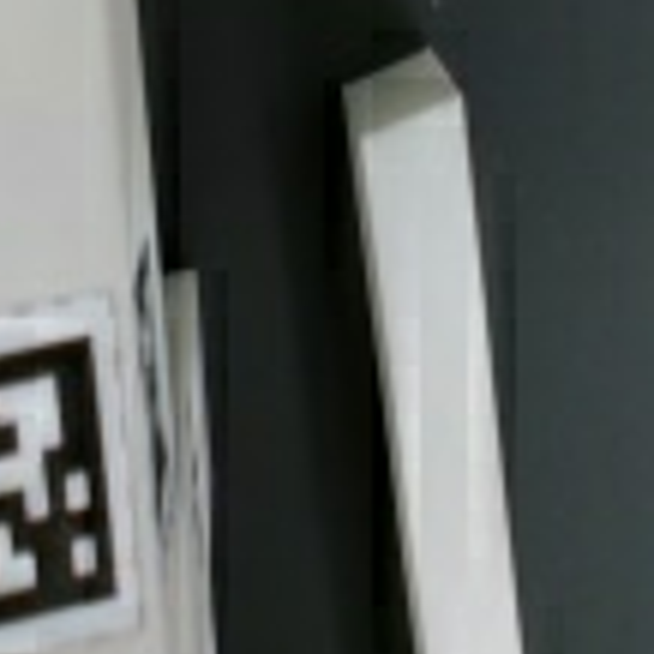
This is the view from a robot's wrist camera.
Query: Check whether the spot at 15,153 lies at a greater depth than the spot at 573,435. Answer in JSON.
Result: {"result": false}
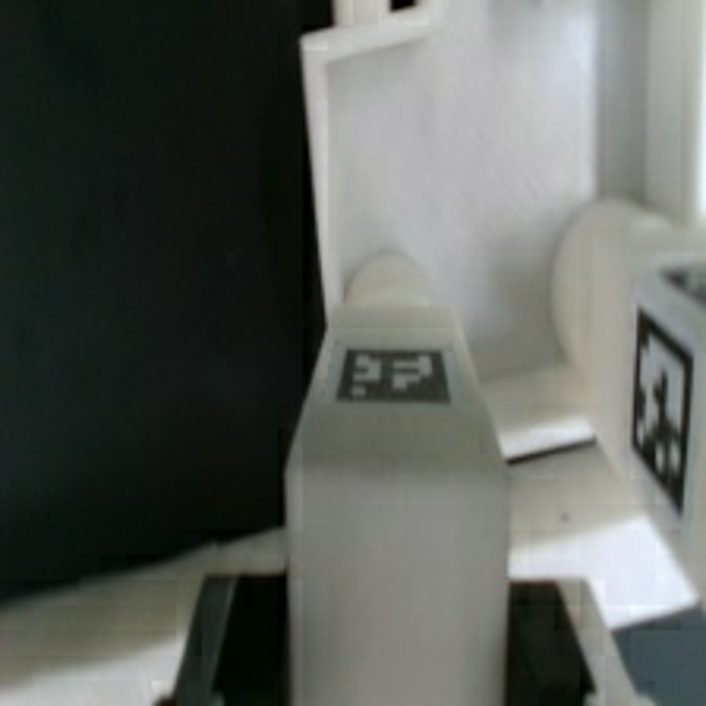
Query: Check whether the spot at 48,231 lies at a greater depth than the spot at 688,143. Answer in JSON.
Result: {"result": true}
